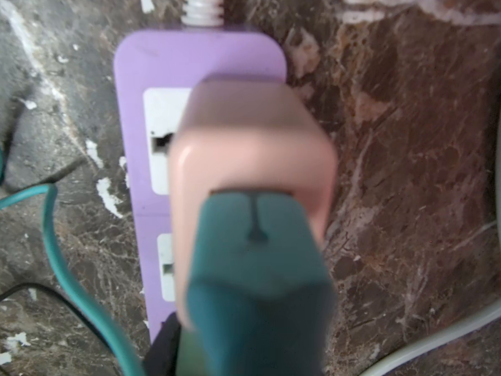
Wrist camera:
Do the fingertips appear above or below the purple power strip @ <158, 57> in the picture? below
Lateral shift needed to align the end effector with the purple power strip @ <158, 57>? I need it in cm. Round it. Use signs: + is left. 2
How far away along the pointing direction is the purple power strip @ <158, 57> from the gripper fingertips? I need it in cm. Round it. 2
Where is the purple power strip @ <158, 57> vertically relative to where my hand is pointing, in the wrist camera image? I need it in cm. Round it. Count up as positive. 8
